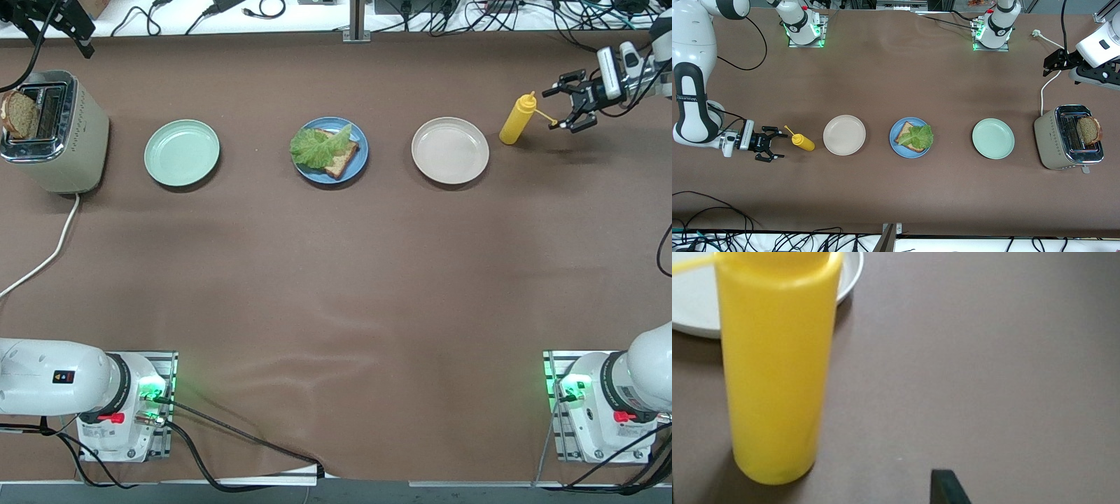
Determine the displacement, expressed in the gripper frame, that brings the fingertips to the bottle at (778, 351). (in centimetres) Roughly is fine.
To bring the fingertips to the bottle at (778, 351), the gripper must move 1 centimetre left, 5 centimetres up and 1 centimetre forward.
